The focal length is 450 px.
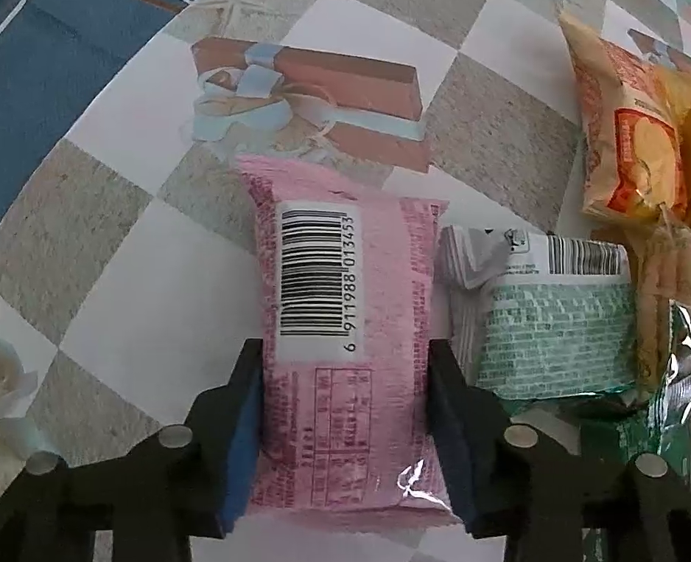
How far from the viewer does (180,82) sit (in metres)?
0.15

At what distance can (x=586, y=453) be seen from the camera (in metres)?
0.14

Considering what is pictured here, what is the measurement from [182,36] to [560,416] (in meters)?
0.21

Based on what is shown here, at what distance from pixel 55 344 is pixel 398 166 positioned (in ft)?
0.45

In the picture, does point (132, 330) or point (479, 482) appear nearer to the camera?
point (479, 482)

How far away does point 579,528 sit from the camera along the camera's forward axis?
56 mm

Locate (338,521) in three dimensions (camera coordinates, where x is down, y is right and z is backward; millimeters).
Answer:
(66, -2, -112)

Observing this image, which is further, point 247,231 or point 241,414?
point 247,231

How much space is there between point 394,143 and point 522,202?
5.5 centimetres

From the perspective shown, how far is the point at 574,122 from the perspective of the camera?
0.18m

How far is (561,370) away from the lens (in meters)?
0.12

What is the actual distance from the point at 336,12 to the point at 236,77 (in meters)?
0.06

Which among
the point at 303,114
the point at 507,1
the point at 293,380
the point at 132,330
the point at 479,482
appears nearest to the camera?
the point at 479,482

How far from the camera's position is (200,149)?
0.492 ft

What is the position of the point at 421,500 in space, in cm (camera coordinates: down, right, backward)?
(5.8, 2.0, -10.9)

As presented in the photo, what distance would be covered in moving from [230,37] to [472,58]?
106mm

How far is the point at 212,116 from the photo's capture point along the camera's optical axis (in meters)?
0.15

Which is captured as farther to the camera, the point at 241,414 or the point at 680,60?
the point at 680,60

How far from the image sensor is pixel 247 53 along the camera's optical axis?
0.16 metres

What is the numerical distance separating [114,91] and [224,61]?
46mm

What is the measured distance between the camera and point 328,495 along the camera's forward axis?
0.10 metres

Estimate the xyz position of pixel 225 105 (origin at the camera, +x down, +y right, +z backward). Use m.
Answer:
(-0.065, -0.045, -0.156)

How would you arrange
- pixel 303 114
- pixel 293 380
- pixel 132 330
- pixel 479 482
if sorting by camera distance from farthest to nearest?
pixel 303 114 > pixel 132 330 > pixel 293 380 > pixel 479 482
